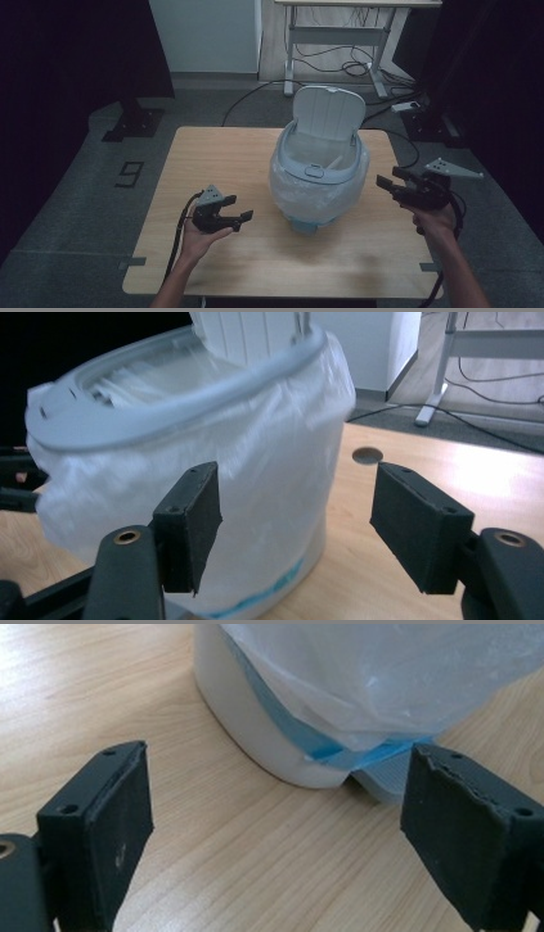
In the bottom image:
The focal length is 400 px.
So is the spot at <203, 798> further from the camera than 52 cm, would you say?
no
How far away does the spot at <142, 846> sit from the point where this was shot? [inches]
4.0 in
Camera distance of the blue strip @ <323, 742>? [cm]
22.0 cm
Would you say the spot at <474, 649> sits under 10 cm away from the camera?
no
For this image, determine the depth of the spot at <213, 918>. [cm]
19.8 cm
